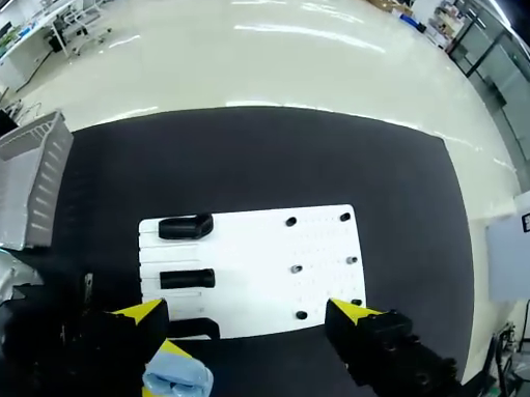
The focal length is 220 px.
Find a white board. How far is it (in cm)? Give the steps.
Pixel: (251, 249)
Edges: (246, 211), (256, 334)
Size in pixels = √((256 − 246)² + (334 − 211)²) = 123 px
Physical size ≈ 15.6 cm
Depth = focal length × physical size ÷ size in pixels = 220 × 15.6 ÷ 123 = 27.9 cm
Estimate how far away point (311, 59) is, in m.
0.283
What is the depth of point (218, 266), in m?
0.261
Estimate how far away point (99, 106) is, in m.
0.292
